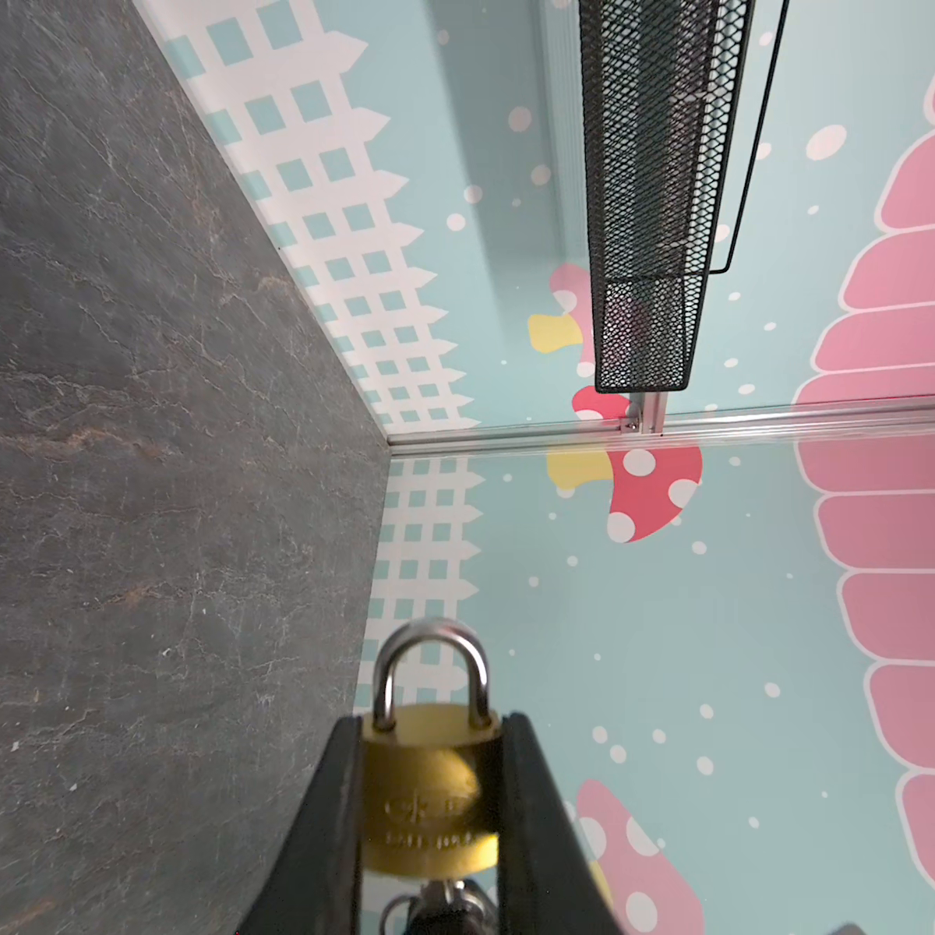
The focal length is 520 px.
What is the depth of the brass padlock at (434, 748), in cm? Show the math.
Real size ≈ 2.2 cm
Edge pixels: (364, 748), (500, 749)
Apparent size = √((500 − 364)² + (749 − 748)²) = 136 px
Distance from the camera = focal length × real size / apparent size = 520 × 2.2 / 136 = 8.4 cm
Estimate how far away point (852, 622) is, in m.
0.646
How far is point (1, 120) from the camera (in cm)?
30.5
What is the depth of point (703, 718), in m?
0.640
